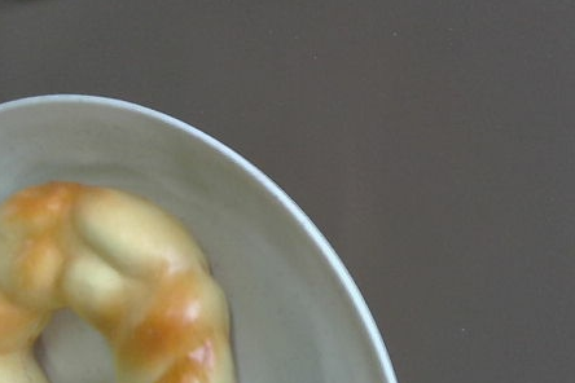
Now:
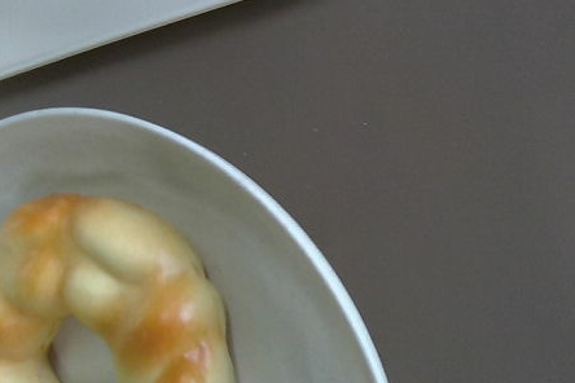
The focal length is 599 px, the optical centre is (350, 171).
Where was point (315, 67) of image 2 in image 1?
out of view
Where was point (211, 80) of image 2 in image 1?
out of view
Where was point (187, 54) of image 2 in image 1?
out of view
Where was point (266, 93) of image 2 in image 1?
out of view
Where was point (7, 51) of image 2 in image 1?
out of view
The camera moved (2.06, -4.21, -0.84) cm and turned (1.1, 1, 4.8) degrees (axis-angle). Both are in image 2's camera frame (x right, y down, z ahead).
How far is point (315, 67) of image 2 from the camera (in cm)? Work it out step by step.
In image 1: out of view, so can't triangulate
Estimated depth ≈ 30.9 cm
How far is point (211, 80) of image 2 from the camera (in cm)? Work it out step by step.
In image 1: out of view, so can't triangulate
Estimated depth ≈ 32.4 cm
